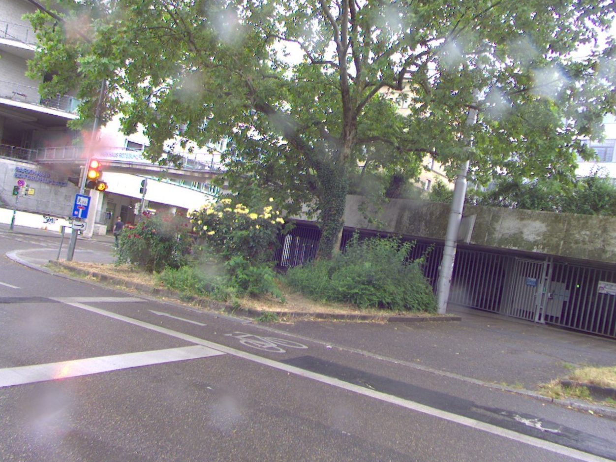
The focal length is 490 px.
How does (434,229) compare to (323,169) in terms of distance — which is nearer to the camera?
(323,169)

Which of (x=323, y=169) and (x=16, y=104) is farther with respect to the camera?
(x=16, y=104)

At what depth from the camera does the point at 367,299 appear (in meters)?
12.4

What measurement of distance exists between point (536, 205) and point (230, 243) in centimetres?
1272

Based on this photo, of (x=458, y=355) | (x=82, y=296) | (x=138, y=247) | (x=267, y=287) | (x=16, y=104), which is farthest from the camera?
(x=16, y=104)

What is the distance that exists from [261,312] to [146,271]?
563 centimetres

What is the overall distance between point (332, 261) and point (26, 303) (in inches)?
370

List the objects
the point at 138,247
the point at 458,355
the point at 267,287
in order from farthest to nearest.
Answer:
the point at 138,247
the point at 267,287
the point at 458,355

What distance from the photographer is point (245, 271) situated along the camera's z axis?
11.4m

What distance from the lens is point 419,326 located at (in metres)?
12.3

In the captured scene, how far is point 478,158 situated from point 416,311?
4.52m

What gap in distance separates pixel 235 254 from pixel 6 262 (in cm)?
706

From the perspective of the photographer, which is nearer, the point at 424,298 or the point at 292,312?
the point at 292,312

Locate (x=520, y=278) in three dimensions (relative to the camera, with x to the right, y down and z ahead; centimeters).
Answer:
(851, 182, 1903)

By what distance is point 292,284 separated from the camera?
1433 cm

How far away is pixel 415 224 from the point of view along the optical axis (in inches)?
833

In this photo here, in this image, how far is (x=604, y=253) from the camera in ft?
52.9

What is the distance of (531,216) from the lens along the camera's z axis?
18072 millimetres

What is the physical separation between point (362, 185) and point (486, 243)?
5.51 m

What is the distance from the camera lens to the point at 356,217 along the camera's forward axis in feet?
76.8

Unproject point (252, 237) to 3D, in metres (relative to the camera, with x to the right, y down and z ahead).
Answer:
(-1.25, 0.15, 11.11)

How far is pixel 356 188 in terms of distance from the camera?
69.0 feet

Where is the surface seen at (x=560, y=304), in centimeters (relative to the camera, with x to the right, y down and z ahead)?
(953, 266, 1783)
